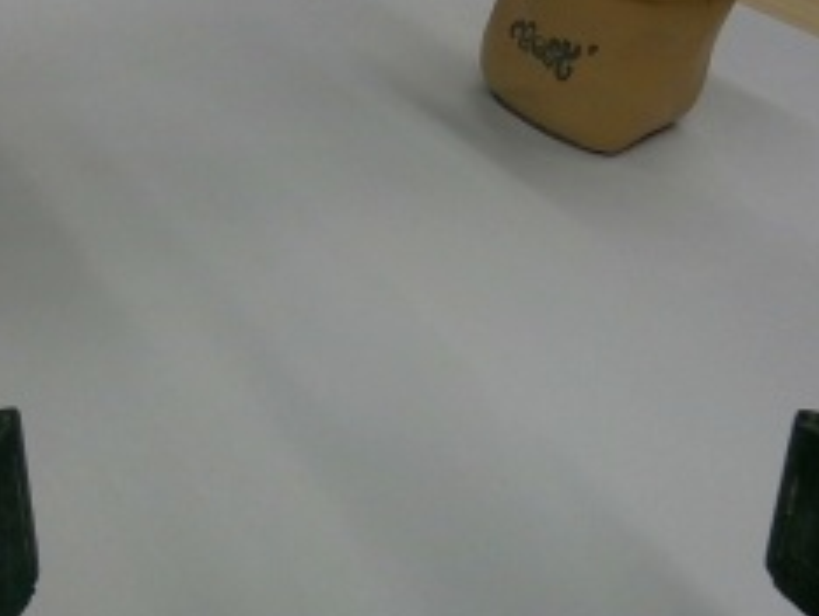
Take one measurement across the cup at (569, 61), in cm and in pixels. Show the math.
Physical size ≈ 8.2 cm
Edges: (481, 61), (708, 61)
Size in pixels = 708 - 481 = 227 px
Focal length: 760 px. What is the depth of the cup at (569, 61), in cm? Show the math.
Distance = focal length * physical size / size in pixels = 760 * 8.2 / 227 = 27.5 cm
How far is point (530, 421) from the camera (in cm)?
20.3
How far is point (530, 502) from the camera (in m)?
0.186
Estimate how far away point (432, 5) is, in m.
0.370
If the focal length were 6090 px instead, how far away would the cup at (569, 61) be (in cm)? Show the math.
Distance = focal length * physical size / size in pixels = 6090 * 8.2 / 227 = 220.0 cm
